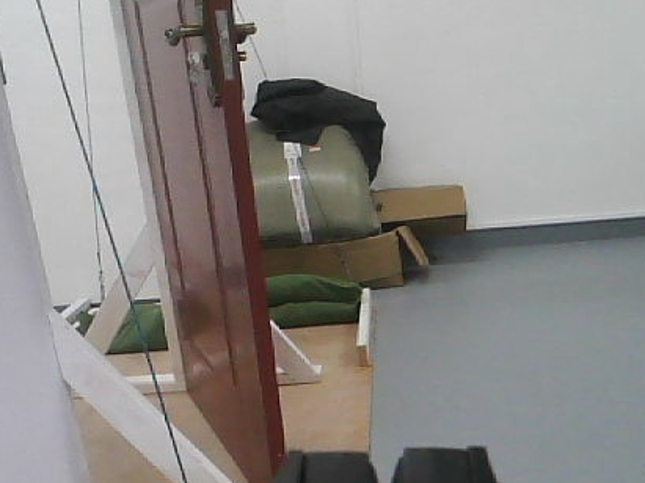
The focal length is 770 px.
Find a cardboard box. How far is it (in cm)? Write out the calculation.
Location: (432, 210)
Edges: (418, 187), (422, 237)
Apparent size = sqrt((422 - 418)^2 + (237 - 187)^2) = 50 px
Physical size: about 24.1 cm
Distance from the camera = focal length * physical size / apparent size = 770 * 24.1 / 50 = 371.1 cm
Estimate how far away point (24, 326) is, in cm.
136.4
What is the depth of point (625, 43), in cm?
368.6
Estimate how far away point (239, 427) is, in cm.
191.3
